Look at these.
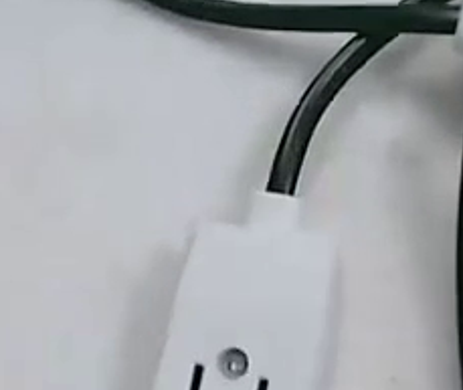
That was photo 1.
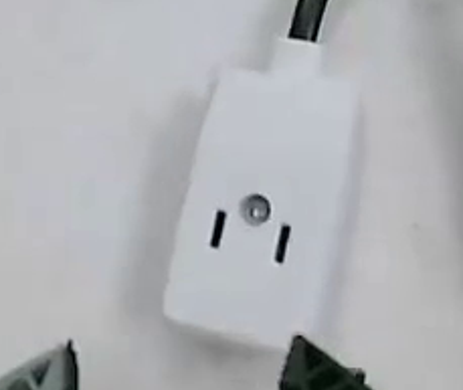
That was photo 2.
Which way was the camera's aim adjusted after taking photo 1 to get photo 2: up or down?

Down

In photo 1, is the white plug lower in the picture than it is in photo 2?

Yes

